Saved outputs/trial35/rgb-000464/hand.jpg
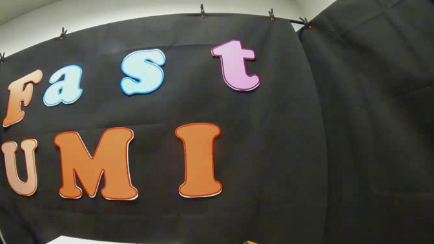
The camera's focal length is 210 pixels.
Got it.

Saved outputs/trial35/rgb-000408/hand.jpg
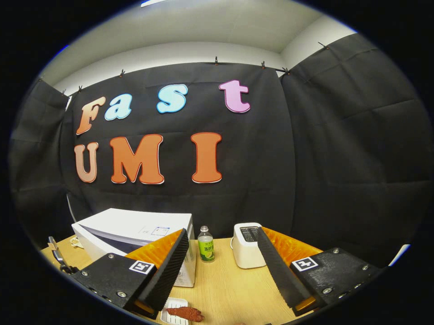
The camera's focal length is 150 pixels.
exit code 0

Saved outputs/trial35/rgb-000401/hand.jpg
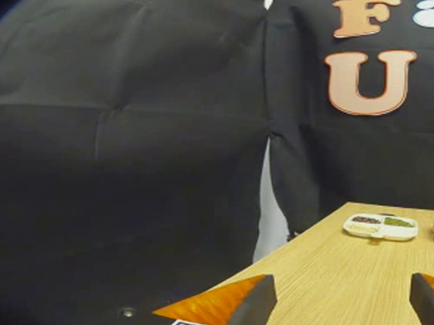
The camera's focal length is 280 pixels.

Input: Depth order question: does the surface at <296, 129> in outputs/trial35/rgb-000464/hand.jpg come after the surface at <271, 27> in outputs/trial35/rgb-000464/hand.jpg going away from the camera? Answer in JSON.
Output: {"value": false}
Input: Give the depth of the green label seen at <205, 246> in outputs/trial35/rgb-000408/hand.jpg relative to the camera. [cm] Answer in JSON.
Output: {"value_cm": 43.8}
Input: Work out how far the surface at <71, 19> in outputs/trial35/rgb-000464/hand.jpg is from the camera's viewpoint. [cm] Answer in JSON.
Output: {"value_cm": 85.3}
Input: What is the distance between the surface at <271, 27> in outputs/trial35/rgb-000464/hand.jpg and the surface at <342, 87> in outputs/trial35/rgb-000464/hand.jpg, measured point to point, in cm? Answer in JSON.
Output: {"value_cm": 49.8}
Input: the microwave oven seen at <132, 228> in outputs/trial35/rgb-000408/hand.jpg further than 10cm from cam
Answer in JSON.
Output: {"value": true}
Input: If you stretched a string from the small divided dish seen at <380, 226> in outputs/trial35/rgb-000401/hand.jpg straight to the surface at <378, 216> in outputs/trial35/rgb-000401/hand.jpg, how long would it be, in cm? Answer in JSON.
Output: {"value_cm": 7.9}
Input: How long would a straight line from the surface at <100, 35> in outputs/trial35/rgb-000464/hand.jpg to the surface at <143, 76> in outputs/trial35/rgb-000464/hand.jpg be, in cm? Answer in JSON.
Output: {"value_cm": 38.4}
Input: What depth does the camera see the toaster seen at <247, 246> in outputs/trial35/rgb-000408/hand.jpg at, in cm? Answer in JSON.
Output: {"value_cm": 37.0}
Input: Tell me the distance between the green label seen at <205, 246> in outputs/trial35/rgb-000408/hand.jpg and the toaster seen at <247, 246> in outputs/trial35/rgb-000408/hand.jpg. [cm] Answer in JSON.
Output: {"value_cm": 16.0}
